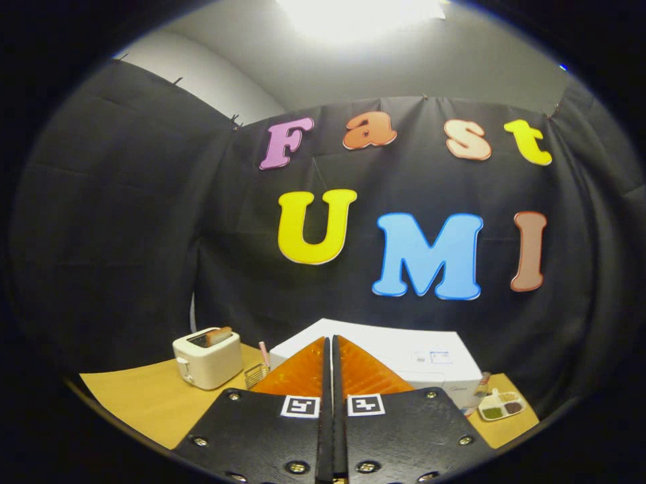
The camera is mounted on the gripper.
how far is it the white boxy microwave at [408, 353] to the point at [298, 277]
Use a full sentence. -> The vector from the white boxy microwave at [408, 353] to the point at [298, 277] has a length of 19.0 in.
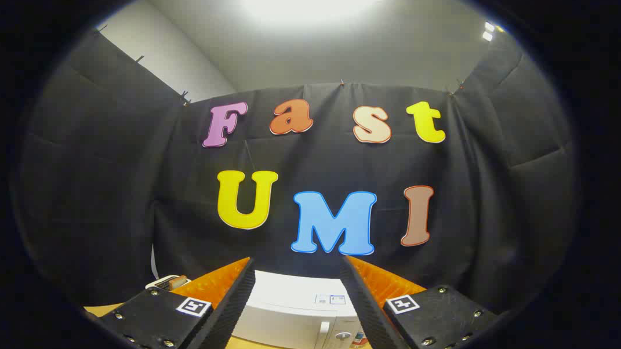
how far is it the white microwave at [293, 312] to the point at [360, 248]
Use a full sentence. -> The vector from the white microwave at [293, 312] to the point at [360, 248] has a length of 15.8 in.
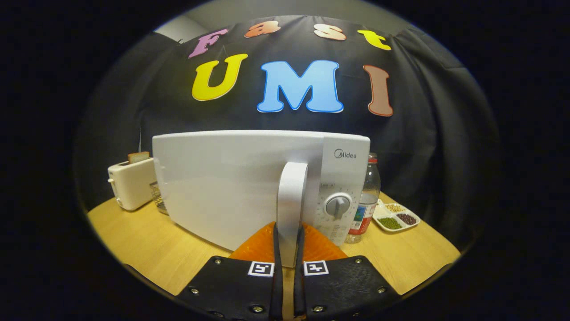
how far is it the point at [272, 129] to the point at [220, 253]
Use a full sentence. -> The vector from the point at [272, 129] to the point at [220, 253] has a length of 19.3 in.
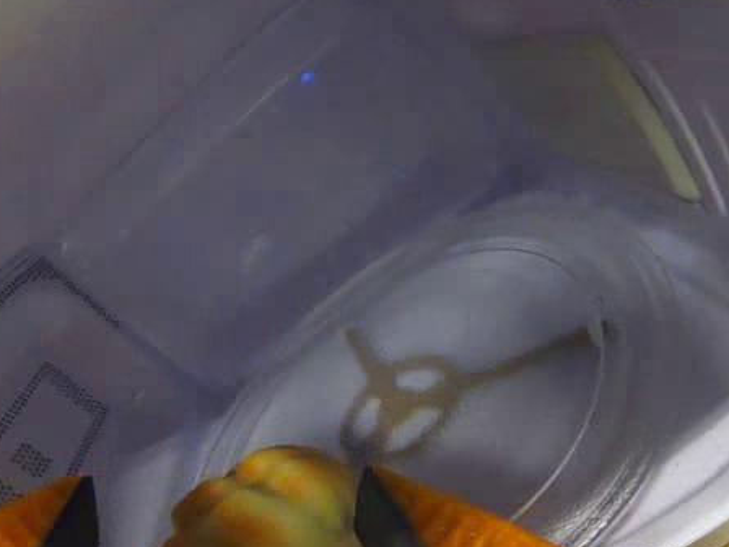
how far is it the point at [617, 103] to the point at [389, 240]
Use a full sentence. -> The vector from the point at [617, 103] to the point at [389, 240] has a length of 7.2 in.
